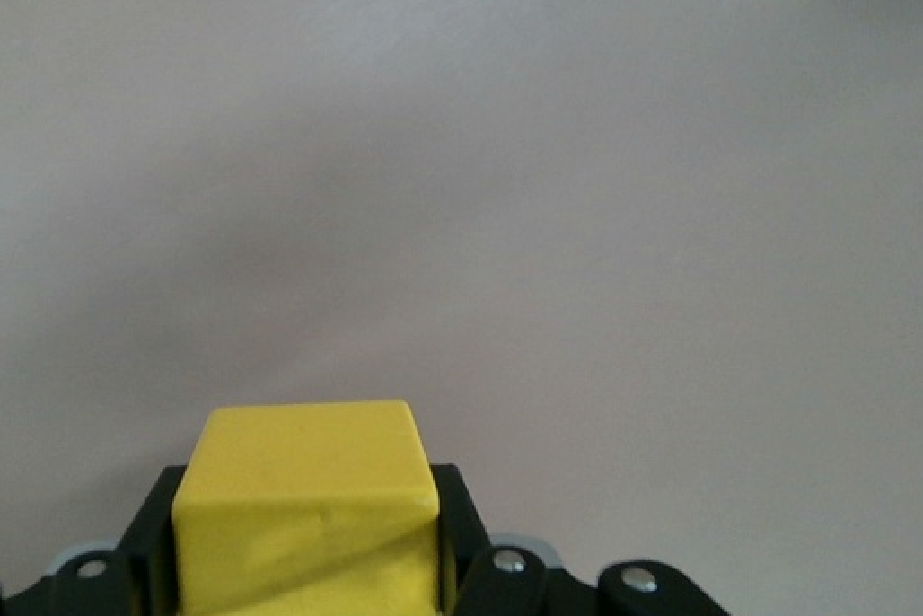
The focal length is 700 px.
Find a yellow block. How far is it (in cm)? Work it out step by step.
Position in the image: (307, 500)
Opposite edges: (176, 535), (435, 535)
Size in the image = 435 - 176 = 259 px
True size ~ 4.7 cm
Depth = focal length * true size / size in the image = 700 * 4.7 / 259 = 12.7 cm
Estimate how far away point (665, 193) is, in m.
0.46
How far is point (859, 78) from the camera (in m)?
0.44
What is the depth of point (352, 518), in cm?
12.3
